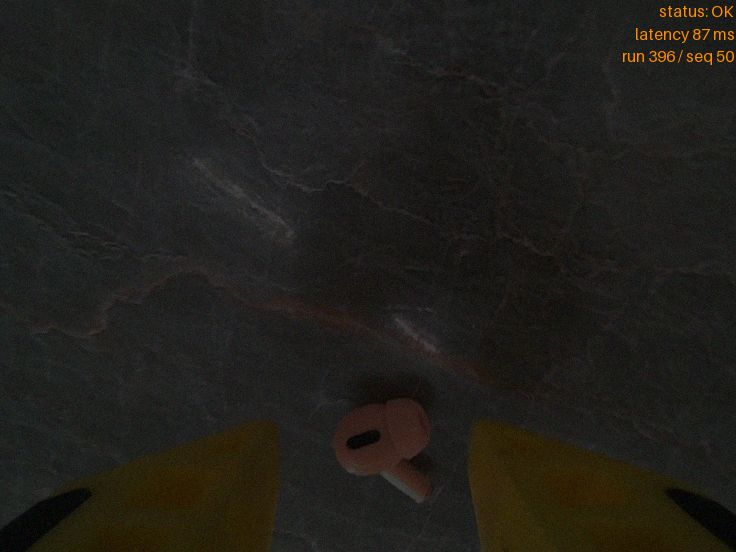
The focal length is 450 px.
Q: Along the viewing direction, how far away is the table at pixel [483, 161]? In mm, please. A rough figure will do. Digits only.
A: 82
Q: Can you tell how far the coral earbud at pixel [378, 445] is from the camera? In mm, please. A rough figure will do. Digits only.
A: 104
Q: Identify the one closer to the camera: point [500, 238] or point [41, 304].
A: point [500, 238]
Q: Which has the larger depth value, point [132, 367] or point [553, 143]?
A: point [132, 367]
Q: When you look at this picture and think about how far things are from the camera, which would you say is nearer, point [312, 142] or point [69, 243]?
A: point [312, 142]
